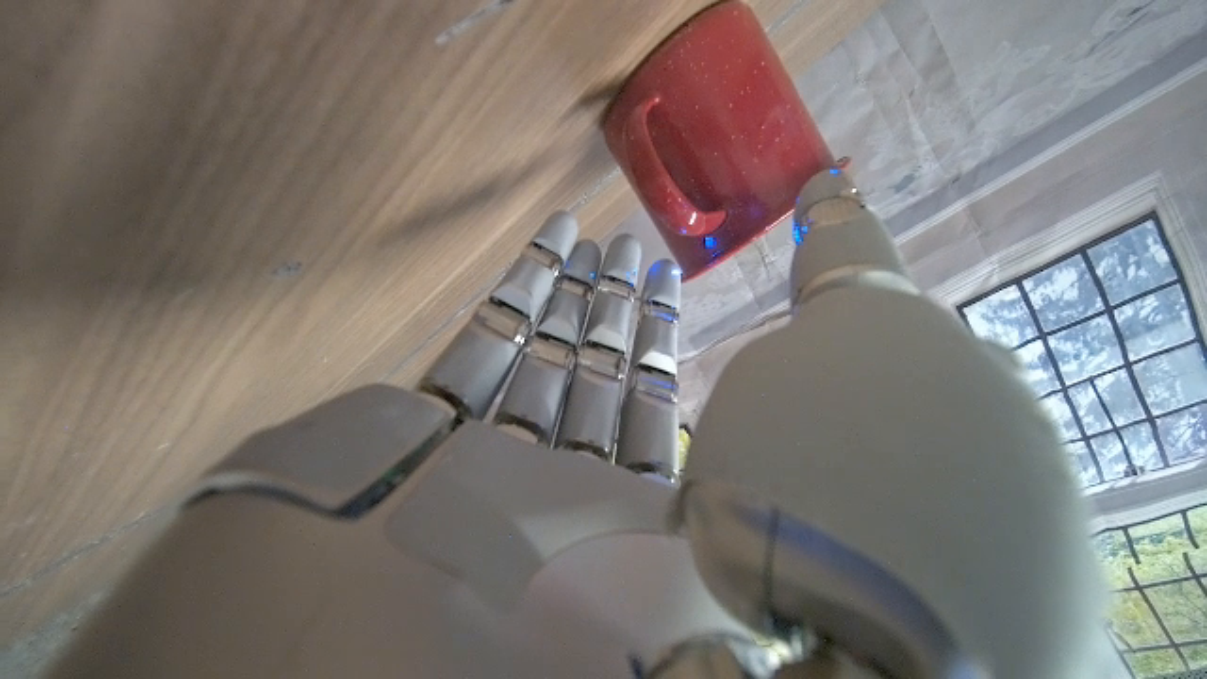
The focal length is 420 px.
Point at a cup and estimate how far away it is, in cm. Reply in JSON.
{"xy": [717, 132], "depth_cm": 16.6}
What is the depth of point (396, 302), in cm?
23.0
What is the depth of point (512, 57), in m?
0.114
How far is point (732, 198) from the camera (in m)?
0.171
